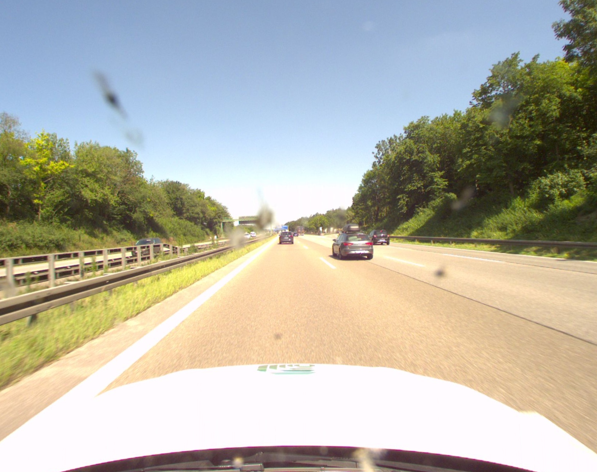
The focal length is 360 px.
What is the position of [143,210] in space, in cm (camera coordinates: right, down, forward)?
(-2818, -457, 6266)

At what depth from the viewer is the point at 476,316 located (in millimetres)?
6182

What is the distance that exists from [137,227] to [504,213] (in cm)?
6269

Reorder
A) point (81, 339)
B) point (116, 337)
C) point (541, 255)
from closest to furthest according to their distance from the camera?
point (81, 339)
point (116, 337)
point (541, 255)

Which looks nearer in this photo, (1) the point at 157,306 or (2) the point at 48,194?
(1) the point at 157,306

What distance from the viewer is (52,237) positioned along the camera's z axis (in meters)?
38.9

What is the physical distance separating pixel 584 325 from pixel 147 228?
254 ft

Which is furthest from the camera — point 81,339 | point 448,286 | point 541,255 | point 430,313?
point 541,255

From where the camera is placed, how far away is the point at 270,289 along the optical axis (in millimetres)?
9204

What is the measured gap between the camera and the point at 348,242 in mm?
17313

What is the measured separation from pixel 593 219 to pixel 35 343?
1094 inches

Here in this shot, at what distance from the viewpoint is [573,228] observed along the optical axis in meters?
23.0

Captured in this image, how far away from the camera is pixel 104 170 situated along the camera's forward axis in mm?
52619

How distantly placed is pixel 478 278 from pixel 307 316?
6790 mm

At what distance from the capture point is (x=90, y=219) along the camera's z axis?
55.9m

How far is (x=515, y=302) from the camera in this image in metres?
7.27

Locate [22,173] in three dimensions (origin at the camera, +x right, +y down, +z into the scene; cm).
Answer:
(-3207, -719, 3952)

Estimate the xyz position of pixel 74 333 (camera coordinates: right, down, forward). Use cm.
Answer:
(-311, 133, 480)

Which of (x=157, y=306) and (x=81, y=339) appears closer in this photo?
(x=81, y=339)

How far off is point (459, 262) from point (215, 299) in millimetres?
11889

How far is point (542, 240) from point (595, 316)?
16284 millimetres

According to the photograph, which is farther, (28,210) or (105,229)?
(105,229)

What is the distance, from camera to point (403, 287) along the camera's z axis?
933 cm
